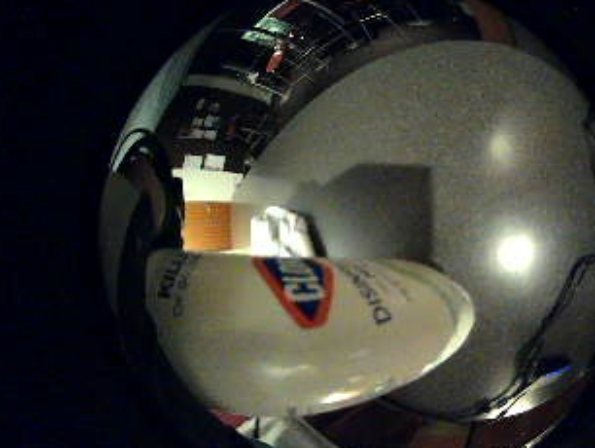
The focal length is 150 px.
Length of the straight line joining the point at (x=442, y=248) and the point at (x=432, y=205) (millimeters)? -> 41 millimeters.
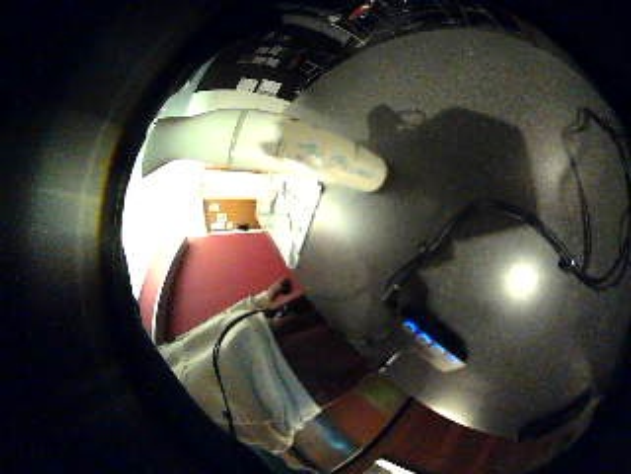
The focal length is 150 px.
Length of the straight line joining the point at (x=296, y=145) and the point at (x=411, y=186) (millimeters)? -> 123 millimeters.
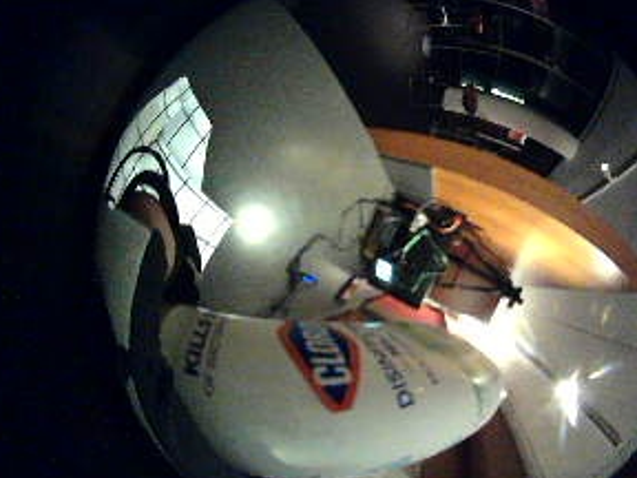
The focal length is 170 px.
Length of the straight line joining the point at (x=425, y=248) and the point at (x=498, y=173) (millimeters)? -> 430 millimeters.
